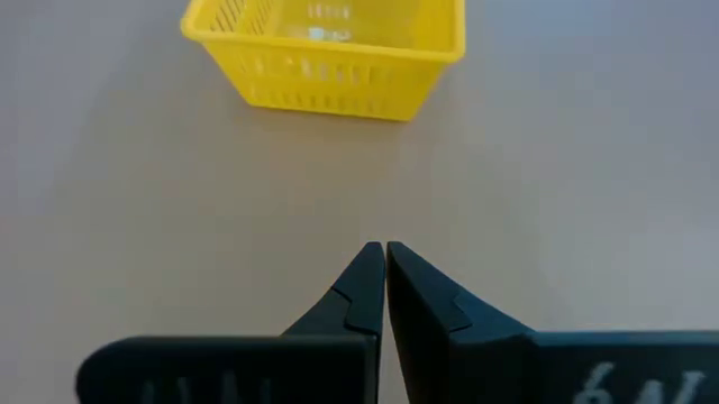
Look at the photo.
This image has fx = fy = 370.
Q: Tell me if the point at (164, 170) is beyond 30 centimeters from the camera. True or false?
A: False.
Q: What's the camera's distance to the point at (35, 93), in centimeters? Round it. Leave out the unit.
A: 20
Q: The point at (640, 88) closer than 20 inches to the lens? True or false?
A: True.
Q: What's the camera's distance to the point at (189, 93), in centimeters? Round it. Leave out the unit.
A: 20
